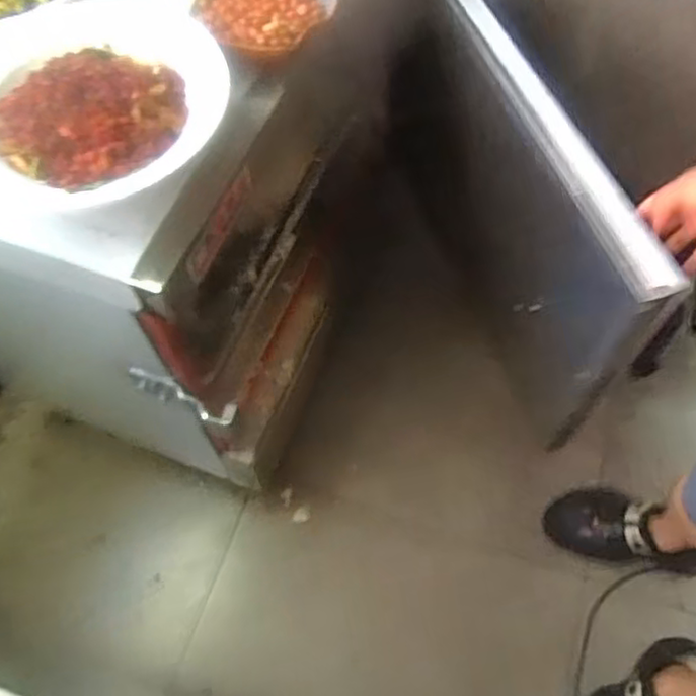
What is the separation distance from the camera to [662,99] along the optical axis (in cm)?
111.5

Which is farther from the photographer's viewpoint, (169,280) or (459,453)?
(459,453)

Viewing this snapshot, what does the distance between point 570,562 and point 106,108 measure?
105.9cm

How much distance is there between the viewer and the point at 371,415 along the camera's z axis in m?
1.328

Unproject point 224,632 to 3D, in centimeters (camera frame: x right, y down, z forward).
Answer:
(-21.3, 48.6, 116.9)

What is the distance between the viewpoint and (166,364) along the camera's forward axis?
0.783 meters

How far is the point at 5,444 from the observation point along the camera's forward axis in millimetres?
1313

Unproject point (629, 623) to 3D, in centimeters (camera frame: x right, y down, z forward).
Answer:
(48.6, 47.7, 118.6)

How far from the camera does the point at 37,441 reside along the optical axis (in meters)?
1.303

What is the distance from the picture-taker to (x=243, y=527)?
48.44 inches

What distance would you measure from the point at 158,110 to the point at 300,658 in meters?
0.960

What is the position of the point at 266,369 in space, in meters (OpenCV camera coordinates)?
(-0.128, 0.033, 1.058)

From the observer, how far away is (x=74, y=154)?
21.83 inches

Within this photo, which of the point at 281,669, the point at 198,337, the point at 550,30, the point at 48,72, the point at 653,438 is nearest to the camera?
the point at 48,72

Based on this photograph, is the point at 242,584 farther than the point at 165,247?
Yes

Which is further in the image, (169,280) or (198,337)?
(198,337)

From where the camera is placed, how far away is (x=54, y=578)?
122.4 centimetres

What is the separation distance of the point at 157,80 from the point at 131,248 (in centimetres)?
15.0

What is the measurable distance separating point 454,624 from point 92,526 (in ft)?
2.225

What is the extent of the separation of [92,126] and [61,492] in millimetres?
919

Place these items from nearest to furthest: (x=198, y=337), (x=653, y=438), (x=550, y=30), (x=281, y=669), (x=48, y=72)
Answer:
(x=48, y=72), (x=198, y=337), (x=550, y=30), (x=281, y=669), (x=653, y=438)

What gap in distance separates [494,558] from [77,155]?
3.257ft

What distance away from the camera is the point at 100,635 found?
1180 millimetres
